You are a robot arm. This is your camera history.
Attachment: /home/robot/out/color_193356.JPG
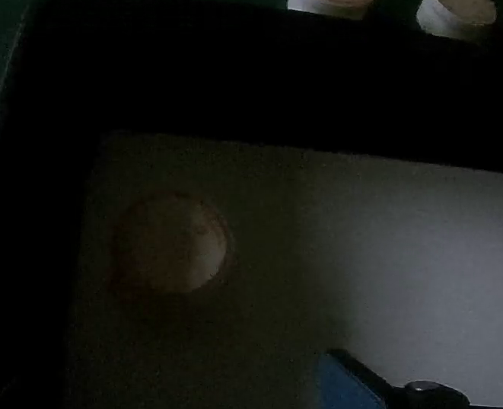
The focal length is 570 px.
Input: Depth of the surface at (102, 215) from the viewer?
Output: 20.3cm
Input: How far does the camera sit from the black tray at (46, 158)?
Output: 18.3cm
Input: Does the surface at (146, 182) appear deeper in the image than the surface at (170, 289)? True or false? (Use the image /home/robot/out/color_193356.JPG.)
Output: true
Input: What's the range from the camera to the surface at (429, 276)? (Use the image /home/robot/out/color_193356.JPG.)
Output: 21.4cm
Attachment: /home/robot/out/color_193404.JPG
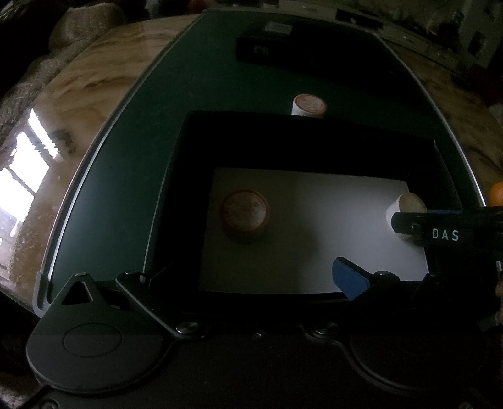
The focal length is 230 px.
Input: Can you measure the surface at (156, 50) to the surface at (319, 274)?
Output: 52.6cm
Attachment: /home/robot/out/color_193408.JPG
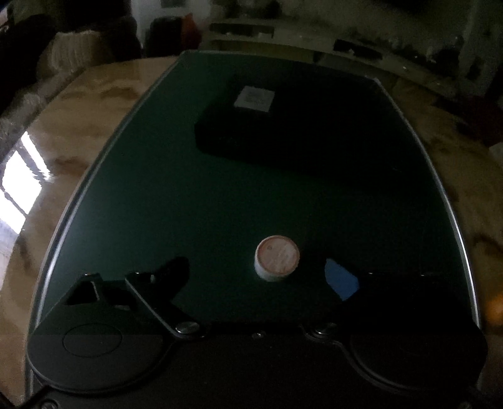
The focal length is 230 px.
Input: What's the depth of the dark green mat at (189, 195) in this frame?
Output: 26.7cm
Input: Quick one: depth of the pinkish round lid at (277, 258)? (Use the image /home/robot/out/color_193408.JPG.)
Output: 20.7cm
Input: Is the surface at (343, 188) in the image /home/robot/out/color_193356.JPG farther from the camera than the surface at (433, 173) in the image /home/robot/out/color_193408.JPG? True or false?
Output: false
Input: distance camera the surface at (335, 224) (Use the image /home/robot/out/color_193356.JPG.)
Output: 21.8cm
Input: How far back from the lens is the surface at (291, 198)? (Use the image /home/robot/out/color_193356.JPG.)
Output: 22.0cm
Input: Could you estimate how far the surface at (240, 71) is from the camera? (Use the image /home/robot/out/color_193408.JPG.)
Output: 47.5cm
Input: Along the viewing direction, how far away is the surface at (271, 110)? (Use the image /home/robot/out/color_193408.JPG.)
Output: 30.1cm
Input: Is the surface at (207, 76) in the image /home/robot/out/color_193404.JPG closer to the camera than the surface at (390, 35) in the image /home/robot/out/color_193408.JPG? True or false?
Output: true
